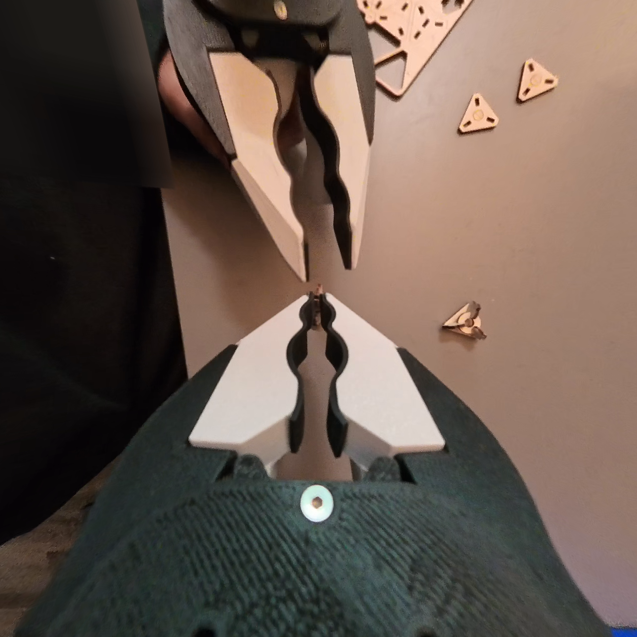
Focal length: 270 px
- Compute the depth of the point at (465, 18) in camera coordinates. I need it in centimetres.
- 20.9 centimetres.
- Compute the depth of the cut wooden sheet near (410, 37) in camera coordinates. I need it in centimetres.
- 20.9 centimetres.
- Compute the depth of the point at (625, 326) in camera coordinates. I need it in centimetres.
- 21.7 centimetres.
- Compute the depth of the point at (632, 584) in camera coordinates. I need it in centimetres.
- 23.0 centimetres.
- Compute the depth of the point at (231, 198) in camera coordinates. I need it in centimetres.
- 23.3 centimetres.
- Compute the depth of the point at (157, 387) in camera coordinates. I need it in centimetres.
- 26.1 centimetres.
